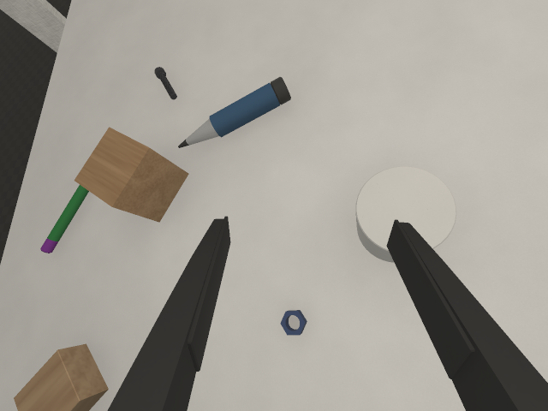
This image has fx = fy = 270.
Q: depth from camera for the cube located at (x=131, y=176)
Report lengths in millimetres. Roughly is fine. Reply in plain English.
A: The camera is 175 mm from the cube located at (x=131, y=176).
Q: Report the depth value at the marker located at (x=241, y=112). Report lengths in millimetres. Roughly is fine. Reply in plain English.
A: Its depth is about 200 mm.
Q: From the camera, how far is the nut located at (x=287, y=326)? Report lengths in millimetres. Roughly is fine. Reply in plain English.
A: Around 159 mm.
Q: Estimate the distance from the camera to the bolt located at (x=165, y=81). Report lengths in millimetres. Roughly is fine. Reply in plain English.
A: It's about 245 mm away.
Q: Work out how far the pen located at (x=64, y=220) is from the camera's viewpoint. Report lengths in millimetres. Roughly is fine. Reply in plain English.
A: I'd estimate 235 mm.
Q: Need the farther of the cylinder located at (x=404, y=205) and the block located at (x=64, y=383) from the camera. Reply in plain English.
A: The farther one is the block.
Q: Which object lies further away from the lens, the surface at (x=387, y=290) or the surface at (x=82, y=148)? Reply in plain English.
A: That would be the surface at (x=82, y=148).
